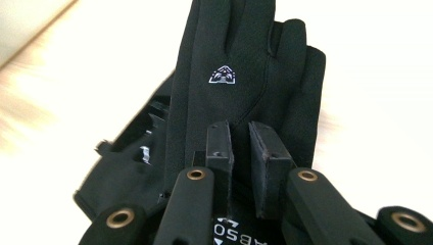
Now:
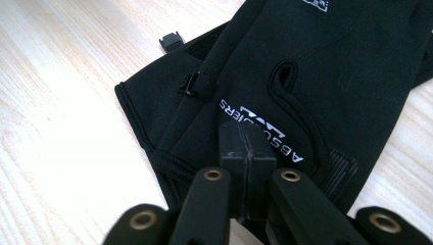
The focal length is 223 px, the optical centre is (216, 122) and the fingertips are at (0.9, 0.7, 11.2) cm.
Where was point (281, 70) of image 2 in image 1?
[161, 135]
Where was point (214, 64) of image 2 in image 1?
[124, 140]
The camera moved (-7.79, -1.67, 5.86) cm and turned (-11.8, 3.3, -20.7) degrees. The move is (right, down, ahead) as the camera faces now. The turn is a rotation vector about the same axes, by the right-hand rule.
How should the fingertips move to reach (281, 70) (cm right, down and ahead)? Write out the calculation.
Same point in image 1: (161, 135)
Lens distortion: small
Corrected for the turn = (161, 135) rotated by (11.8, -3.3, 20.7) degrees = (154, 66)
Disparity in x = 154 - 281 = -127 px
Pixels from centre = 154 - 216 = -62 px
Depth = (focal length * move right - pixels from centre * move ahead) / disparity = (223 * (-7.79) - (-62) * 5.86) / (-127) = (-1737.17 - (-363.32)) / (-127) = -1373.85 / (-127) = 10.8 cm
Right of the camera = (x - centre x) * depth / focal length = (281 - 216) * 10.8 / 223 = 3.1 cm
Down from the camera = (y - centre y) * depth / focal length = (70 - 122) * 10.8 / 223 = -2.5 cm
From the fingertips = (right, down, depth) - fingertips = (3.1, -2.5, 10.8) - (0.9, 0.7, 11.2) = (2.2, -3.2, -0.4) cm
If I closed now, would that point be between the fingertips? no
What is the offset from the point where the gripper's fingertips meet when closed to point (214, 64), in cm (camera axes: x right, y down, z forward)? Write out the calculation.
Same point in image 1: (124, 140)
Lens distortion: small
Corrected for the turn = (124, 140) rotated by (11.8, -3.3, 20.7) degrees = (115, 57)
Disparity in x = 115 - 214 = -99 px
Pixels from centre = 115 - 216 = -101 px
Depth = (focal length * move right - pixels from centre * move ahead) / disparity = (223 * (-7.79) - (-101) * 5.86) / (-99) = (-1737.17 - (-591.86)) / (-99) = -1145.31 / (-99) = 11.6 cm
Right of the camera = (x - centre x) * depth / focal length = (214 - 216) * 11.6 / 223 = -0.1 cm
Down from the camera = (y - centre y) * depth / focal length = (64 - 122) * 11.6 / 223 = -3.0 cm
From the fingertips = (right, down, depth) - fingertips = (-0.1, -3.0, 11.6) - (0.9, 0.7, 11.2) = (-1.0, -3.7, 0.4) cm
If I closed now, would that point be between the fingertips? no
